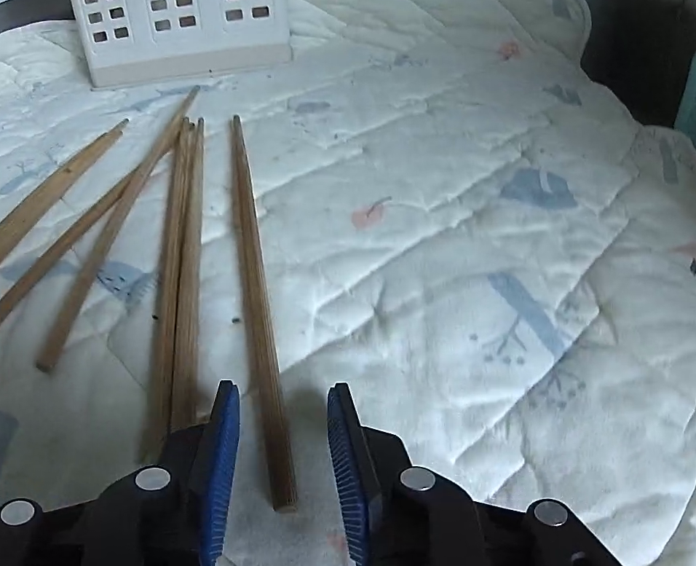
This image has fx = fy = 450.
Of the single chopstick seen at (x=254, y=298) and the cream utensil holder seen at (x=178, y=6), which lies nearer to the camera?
single chopstick

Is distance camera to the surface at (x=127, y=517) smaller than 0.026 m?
no

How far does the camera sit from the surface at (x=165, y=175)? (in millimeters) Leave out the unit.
225

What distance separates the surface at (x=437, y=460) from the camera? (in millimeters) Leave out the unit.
123

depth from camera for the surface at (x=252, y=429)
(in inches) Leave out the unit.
5.0

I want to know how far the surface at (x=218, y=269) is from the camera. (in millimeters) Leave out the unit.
176

